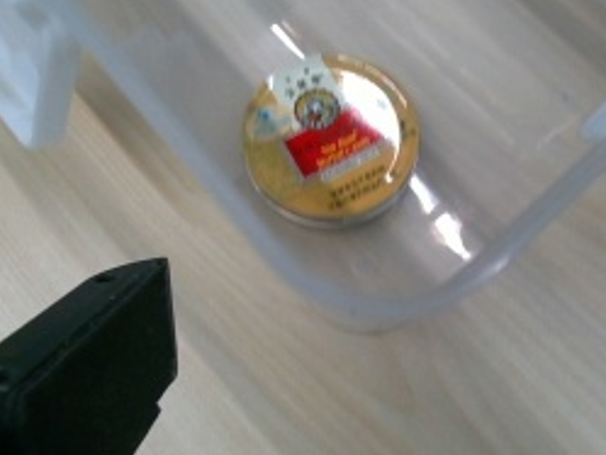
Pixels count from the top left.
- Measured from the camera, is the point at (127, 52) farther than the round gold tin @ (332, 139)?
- Yes
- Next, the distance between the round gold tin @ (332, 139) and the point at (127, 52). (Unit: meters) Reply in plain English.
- The distance of the round gold tin @ (332, 139) from the point at (127, 52) is about 0.108 m.
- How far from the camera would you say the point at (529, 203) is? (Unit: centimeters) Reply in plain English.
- Looking through the camera, the point at (529, 203) is about 21.9 cm away.
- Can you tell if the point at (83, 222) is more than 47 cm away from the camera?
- No
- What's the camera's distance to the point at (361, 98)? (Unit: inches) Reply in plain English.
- The estimated depth of the point at (361, 98) from the camera is 8.6 in.
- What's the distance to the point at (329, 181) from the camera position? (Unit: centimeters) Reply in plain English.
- The point at (329, 181) has a depth from the camera of 21.1 cm.
